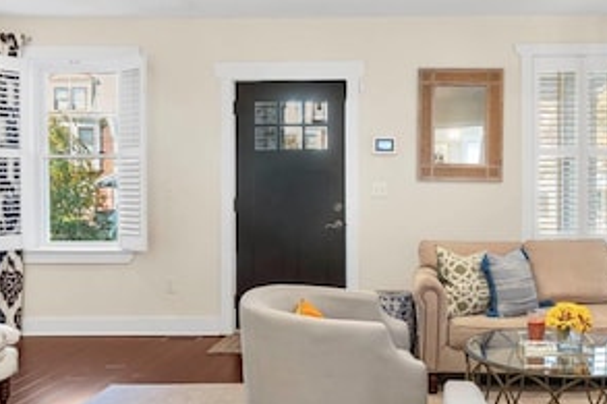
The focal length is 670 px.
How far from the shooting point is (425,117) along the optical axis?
5.35m

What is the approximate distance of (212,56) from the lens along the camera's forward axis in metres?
5.71

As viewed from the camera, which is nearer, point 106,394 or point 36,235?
point 106,394

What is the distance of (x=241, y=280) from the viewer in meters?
5.74

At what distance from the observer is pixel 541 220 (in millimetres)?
5228

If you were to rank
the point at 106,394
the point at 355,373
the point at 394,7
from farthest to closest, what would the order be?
the point at 394,7
the point at 106,394
the point at 355,373

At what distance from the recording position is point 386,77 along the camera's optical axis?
542 cm

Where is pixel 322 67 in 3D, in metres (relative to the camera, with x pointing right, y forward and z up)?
(0.17, 5.51, 1.10)

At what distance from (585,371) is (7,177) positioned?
484cm

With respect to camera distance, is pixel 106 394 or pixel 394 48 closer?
pixel 106 394

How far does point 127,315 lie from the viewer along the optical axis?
230 inches

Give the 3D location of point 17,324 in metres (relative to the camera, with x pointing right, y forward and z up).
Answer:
(-2.28, 5.88, -0.99)

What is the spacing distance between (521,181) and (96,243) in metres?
3.54

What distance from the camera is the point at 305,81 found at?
5.60 metres

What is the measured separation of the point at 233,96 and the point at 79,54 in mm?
1280

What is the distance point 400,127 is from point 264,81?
47.2 inches

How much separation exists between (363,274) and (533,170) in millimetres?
1615

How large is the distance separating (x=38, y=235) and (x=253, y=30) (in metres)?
2.45

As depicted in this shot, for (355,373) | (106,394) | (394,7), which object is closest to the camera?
(355,373)

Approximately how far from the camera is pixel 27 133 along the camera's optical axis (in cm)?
588

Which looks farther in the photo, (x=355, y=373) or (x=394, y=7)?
(x=394, y=7)

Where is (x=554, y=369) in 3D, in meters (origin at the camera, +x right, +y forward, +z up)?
(1.03, 2.65, -0.69)

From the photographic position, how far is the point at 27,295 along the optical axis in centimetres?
594
